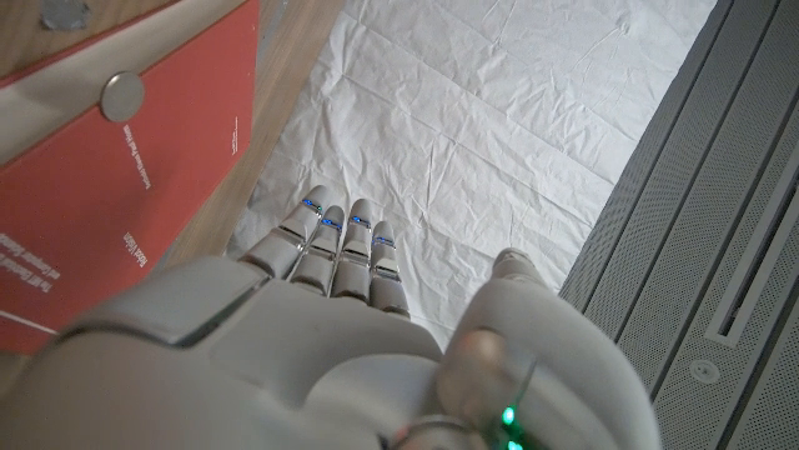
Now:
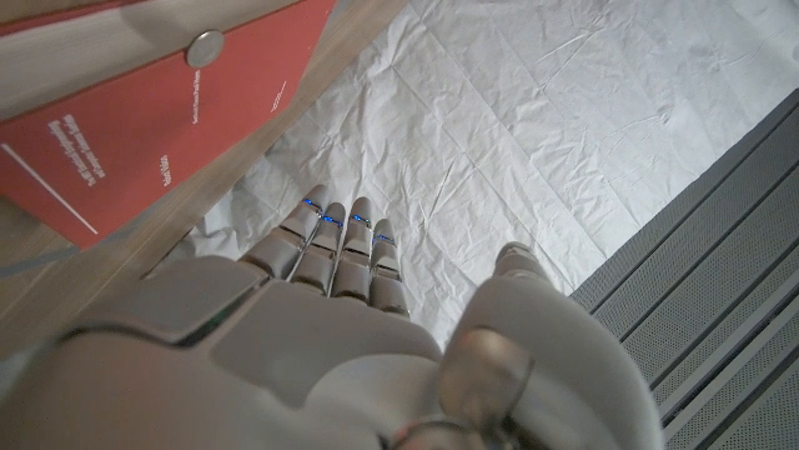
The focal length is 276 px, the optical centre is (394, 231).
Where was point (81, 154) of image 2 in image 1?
[17, 258]
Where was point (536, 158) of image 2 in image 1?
[512, 112]
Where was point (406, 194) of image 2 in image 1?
[397, 194]
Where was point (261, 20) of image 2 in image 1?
[180, 51]
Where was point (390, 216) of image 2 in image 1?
[387, 220]
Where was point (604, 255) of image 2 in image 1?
[611, 183]
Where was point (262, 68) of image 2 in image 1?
[203, 107]
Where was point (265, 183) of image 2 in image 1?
[256, 234]
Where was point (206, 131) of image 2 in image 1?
[166, 194]
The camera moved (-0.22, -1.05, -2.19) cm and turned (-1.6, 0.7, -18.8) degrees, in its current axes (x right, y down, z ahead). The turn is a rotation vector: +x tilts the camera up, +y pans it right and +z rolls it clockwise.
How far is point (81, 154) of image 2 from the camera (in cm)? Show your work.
In image 1: (17, 258)
Lens distortion: small
With the camera's turn undone = (17, 258) rotated by (1.6, -0.7, 18.8) degrees = (19, 125)
Disparity in x = 19 - 81 = -62 px
Pixels from centre = 19 - 394 = -375 px
Depth = (focal length * move right - pixels from centre * move ahead) / disparity = (276 * (-0.22) - (-375) * (-2.19)) / (-62) = (-60.72 - 821.25) / (-62) = -881.97 / (-62) = 14.2 cm
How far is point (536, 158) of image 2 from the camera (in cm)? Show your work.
In image 1: (512, 112)
Lens distortion: small, but non-square pixels can throw off triangulation
Estimated depth: about 71.0 cm
